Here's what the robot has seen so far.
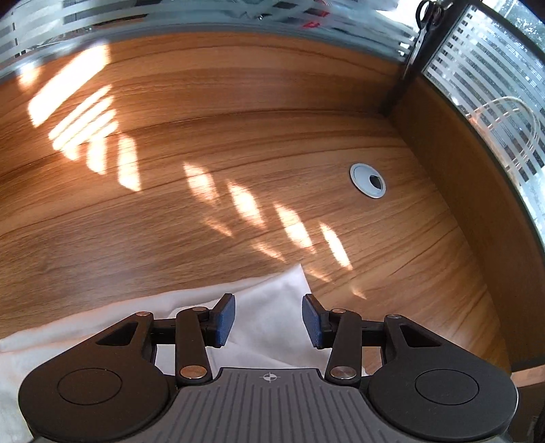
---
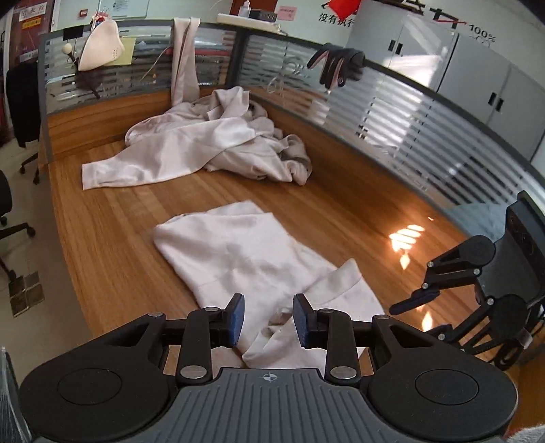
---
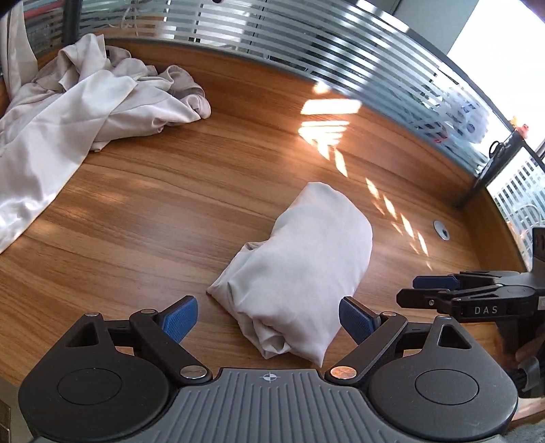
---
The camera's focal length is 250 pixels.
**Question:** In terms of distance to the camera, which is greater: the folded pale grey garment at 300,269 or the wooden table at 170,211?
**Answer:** wooden table

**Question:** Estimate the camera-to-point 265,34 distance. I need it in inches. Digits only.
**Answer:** 15.0

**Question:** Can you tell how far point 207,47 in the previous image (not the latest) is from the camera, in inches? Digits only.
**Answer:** 23.3

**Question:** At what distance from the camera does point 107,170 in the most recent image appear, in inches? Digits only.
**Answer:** 12.7

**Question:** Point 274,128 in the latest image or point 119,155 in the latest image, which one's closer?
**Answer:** point 119,155 in the latest image

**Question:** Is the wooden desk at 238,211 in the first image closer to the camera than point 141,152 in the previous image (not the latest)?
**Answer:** yes

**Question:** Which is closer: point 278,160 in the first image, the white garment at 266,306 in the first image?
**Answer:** white garment at 266,306 in the first image

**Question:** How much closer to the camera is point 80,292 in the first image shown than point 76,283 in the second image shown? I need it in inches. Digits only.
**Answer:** 4.4

